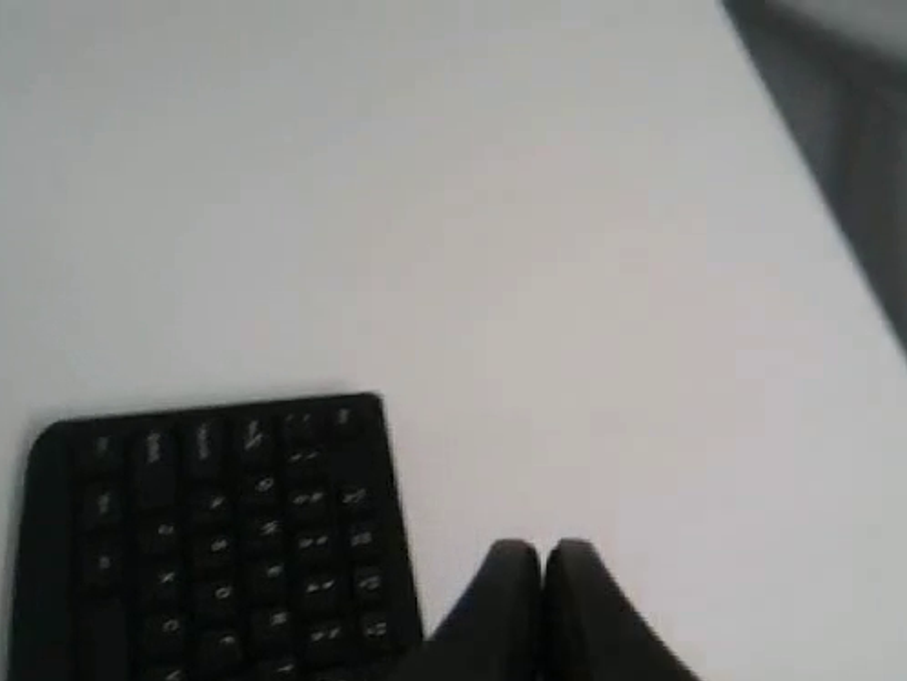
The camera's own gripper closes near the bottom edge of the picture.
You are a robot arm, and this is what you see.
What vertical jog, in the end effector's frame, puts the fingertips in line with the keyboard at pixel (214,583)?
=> Down: 0.112 meters.
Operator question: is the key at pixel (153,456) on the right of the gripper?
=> No.
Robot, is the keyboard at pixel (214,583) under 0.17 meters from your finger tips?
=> No.
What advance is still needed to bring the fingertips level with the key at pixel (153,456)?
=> 0.233 meters.
